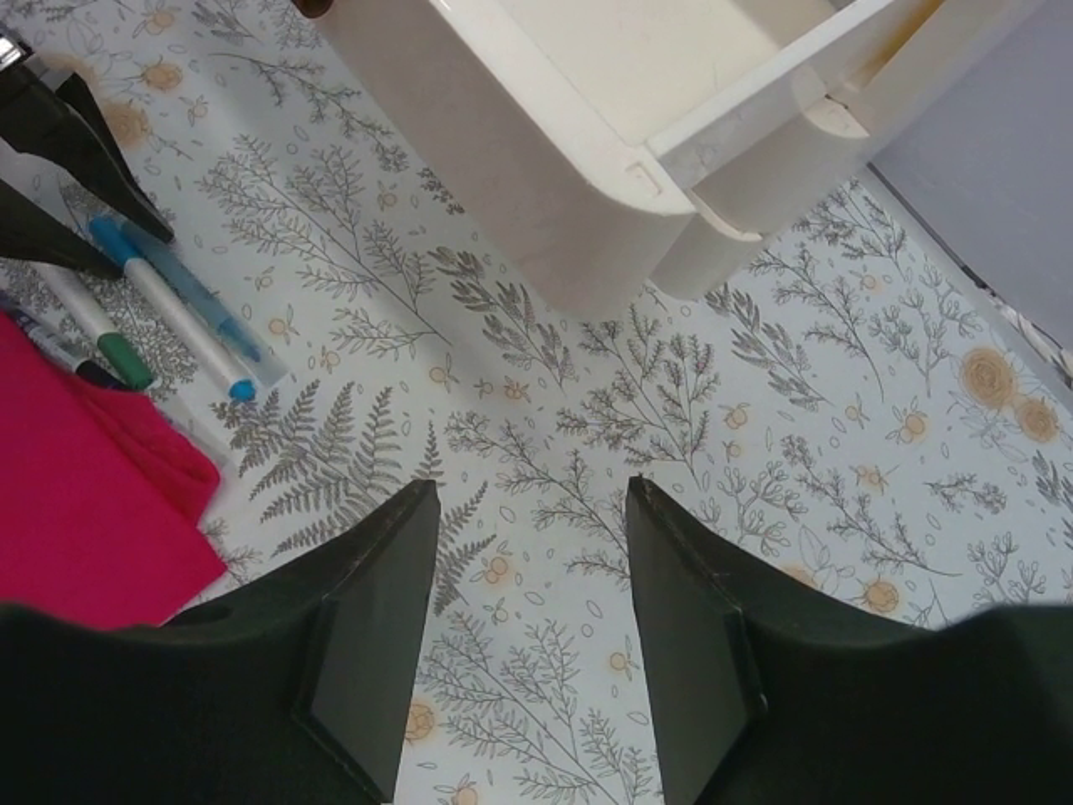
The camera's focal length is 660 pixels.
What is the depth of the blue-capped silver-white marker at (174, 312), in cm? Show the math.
Actual size ≈ 12.8 cm
Endpoints: (93, 218), (250, 399)
Size in pixels = √((250 - 93)² + (399 - 218)²) = 240 px
Distance = focal length · actual size / size in pixels = 660 · 12.8 / 240 = 35.2 cm
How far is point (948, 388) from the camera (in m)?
0.410
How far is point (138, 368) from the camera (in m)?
0.324
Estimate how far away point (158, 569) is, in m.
0.301
